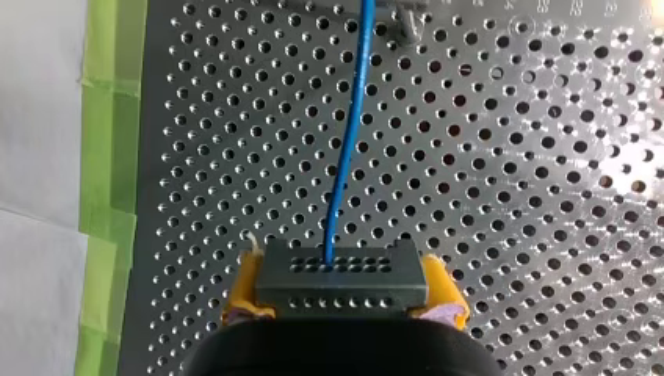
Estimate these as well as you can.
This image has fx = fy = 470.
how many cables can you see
There is one cable in view.
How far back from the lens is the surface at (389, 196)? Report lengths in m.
0.337
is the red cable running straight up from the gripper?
No, the cable is blue.
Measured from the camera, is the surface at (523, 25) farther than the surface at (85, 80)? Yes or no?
no
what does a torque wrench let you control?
How tightly a fastener is turned.
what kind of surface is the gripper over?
It's over a shiny metal plate full of round holes.
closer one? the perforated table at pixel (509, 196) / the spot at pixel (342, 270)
spot at pixel (342, 270)
